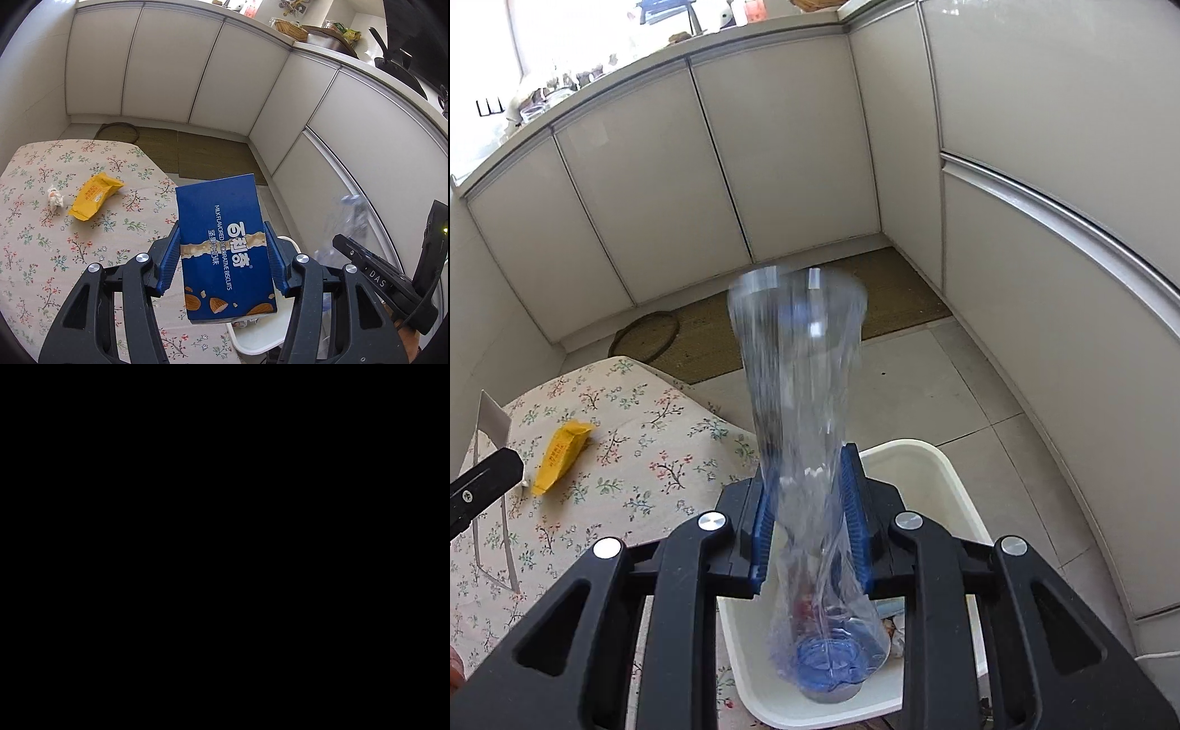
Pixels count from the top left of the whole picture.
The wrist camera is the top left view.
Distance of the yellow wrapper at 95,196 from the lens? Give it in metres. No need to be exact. Looks like 0.27 metres.
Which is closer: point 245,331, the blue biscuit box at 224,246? The blue biscuit box at 224,246 is closer to the camera.
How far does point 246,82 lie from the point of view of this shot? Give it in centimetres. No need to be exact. Roughly 83 centimetres from the viewpoint.
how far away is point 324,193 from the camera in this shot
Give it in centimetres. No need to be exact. 55 centimetres, roughly.
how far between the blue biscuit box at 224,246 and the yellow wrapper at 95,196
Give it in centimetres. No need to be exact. The distance is about 30 centimetres.
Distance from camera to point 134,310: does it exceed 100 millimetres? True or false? False.
